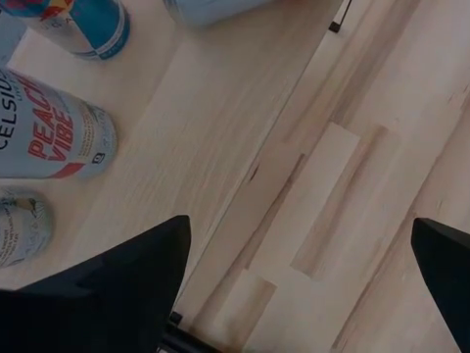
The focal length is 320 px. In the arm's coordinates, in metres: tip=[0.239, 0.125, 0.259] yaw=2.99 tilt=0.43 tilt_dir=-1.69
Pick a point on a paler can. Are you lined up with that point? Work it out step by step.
Paler can: at (8, 211)
Spot straight below the gripper: (294, 214)
Offset right in the image: about -0.176 m
Offset up in the image: about 0.007 m
Image right, in the arm's axes = (cos(yaw), sin(yaw)) = (cos(2.99), sin(2.99)) = (-0.989, 0.151)
Image up, in the arm's axes = (-sin(yaw), cos(yaw)) = (-0.151, -0.989)
Move = offset right * image right + offset up * image up = -0.176 * (-0.989, 0.151) + 0.007 * (-0.151, -0.989) = (0.173, -0.033) m
New position = tip + move = (0.239, 0.125) + (0.173, -0.033) = (0.412, 0.092) m
Distance to move = sqrt(0.173^2 + (-0.033)^2) = 0.176 m
Lined up (within 0.02 m)? 0.176 >= 0.02, so no
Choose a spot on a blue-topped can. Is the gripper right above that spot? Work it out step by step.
Blue-topped can: at (86, 25)
Spot straight below the gripper: (294, 214)
Offset right in the image: about -0.131 m
Offset up in the image: about 0.121 m
Image right, in the arm's axes = (cos(yaw), sin(yaw)) = (cos(2.99), sin(2.99)) = (-0.989, 0.151)
Image up, in the arm's axes = (-sin(yaw), cos(yaw)) = (-0.151, -0.989)
Move = offset right * image right + offset up * image up = -0.131 * (-0.989, 0.151) + 0.121 * (-0.151, -0.989) = (0.111, -0.139) m
New position = tip + move = (0.239, 0.125) + (0.111, -0.139) = (0.350, -0.014) m
Distance to move = sqrt(0.111^2 + (-0.139)^2) = 0.178 m
Lined up (within 0.02 m)? 0.178 >= 0.02, so no
